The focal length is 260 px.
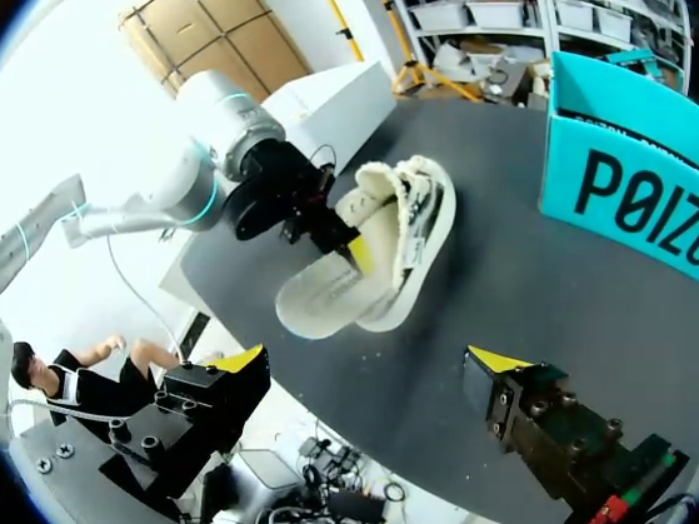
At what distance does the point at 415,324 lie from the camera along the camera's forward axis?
29.6 cm

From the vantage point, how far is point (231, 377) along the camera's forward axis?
0.08 meters

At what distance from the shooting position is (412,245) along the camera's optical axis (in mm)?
278

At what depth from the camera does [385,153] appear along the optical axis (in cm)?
49.7

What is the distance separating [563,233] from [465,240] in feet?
0.46

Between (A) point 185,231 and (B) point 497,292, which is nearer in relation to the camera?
(B) point 497,292

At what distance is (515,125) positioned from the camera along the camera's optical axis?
391 millimetres

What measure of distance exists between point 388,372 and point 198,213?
331mm

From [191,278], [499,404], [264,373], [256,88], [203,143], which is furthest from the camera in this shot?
[256,88]

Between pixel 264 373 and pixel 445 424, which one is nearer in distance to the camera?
pixel 264 373

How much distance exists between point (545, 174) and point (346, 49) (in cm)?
209.6

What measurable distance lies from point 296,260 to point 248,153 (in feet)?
0.69

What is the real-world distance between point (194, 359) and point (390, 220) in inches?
69.82

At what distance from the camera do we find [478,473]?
177 millimetres

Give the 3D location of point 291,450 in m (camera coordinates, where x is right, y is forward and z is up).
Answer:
(-0.254, 0.876, -0.780)

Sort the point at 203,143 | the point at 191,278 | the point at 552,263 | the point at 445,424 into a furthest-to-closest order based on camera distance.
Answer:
the point at 191,278 > the point at 203,143 > the point at 552,263 > the point at 445,424

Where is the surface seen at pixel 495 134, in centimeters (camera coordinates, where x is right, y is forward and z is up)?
(27.1, 40.0, 24.2)

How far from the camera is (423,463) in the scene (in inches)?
8.19

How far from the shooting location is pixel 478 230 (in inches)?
12.68

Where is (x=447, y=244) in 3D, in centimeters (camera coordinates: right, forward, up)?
(12.8, 33.3, 2.3)

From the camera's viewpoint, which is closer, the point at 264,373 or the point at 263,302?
the point at 264,373

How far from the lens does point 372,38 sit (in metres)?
1.63

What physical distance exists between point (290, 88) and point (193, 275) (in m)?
0.65
